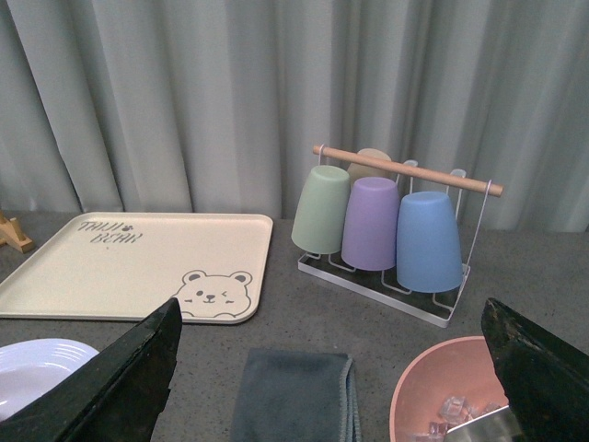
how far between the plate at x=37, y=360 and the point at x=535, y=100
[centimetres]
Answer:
76.8
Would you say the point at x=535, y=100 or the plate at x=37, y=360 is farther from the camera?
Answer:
point at x=535, y=100
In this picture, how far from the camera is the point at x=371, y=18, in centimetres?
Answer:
55.7
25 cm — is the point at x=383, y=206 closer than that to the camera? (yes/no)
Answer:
no
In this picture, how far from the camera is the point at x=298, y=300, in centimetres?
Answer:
51.3
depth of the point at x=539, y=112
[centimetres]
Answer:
58.3
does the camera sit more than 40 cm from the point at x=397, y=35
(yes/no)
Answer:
yes
